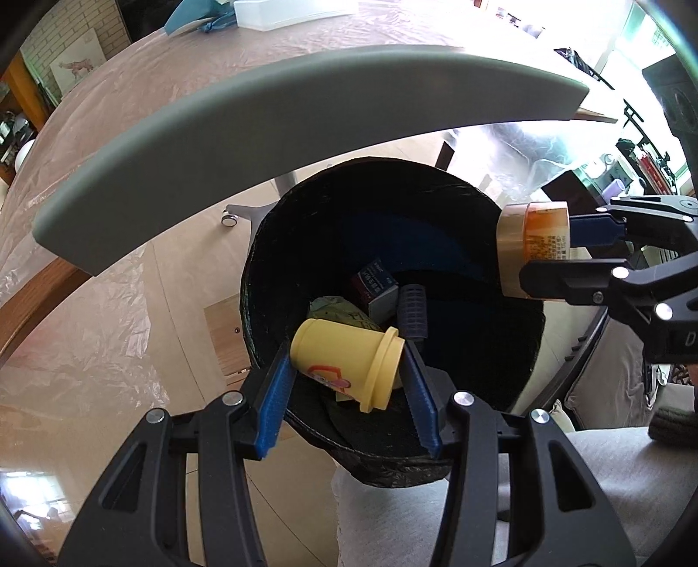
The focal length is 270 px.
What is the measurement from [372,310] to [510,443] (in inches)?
10.99

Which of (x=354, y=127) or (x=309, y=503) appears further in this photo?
(x=309, y=503)

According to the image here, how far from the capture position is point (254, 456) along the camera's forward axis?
6.0 centimetres

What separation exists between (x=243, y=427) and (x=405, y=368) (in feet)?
0.210

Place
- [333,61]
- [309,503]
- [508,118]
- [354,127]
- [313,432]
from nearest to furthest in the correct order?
[333,61] → [354,127] → [508,118] → [313,432] → [309,503]

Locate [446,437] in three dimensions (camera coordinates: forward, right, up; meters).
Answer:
(0.063, 0.028, -0.042)

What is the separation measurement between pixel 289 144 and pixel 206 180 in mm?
35

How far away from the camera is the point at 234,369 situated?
1.349ft

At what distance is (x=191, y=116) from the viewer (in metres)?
0.062

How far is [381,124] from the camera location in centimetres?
10.1

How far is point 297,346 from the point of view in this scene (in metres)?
0.110

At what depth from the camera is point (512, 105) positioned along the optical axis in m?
0.110

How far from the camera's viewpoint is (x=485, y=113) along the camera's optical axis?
113 mm

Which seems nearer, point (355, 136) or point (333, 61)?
point (333, 61)

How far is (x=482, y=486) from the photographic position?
0.136ft

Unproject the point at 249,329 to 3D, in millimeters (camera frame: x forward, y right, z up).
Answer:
(173, -66, -30)

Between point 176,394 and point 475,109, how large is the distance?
1.076 metres

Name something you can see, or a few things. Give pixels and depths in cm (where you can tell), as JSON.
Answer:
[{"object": "yellow tub", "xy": [344, 364], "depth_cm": 10.2}, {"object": "black-lined trash bin", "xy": [514, 349]}, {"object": "small box", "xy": [374, 283], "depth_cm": 32.8}]
